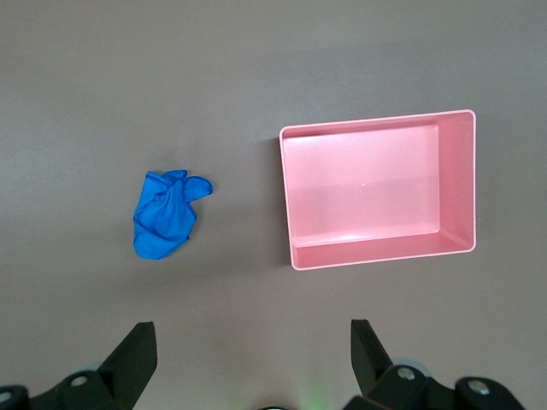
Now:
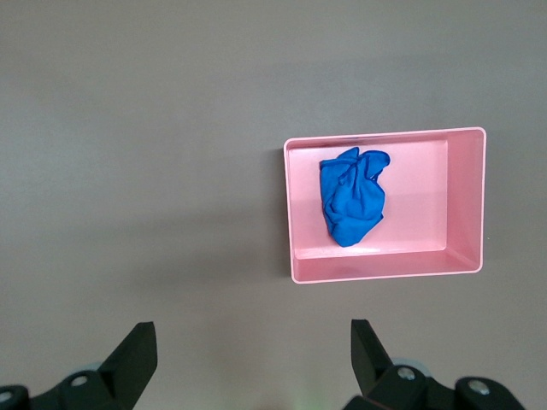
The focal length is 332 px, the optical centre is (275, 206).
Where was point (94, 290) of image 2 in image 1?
[93, 288]
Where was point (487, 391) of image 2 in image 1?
on the gripper
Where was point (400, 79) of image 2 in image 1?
[390, 66]
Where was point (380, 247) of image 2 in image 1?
[376, 232]
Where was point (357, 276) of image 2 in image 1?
[355, 260]
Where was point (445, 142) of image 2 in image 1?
[435, 126]
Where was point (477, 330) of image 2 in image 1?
[471, 308]
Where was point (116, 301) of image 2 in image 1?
[116, 297]
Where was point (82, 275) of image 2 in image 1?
[80, 273]
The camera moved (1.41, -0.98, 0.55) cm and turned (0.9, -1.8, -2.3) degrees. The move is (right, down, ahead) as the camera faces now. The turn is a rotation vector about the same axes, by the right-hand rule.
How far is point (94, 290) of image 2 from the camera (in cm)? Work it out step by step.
In image 1: (93, 288)
Lens distortion: small
Corrected for the turn = (93, 288) rotated by (-0.9, 1.8, 2.3) degrees = (102, 285)
Parallax in x = 102 - 94 = 8 px, too small to triangulate
Depth by eye ≈ 66.7 cm
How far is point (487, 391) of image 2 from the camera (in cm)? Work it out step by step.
In image 1: it moves with the camera, so can't triangulate
Depth by eye ≈ 9.2 cm
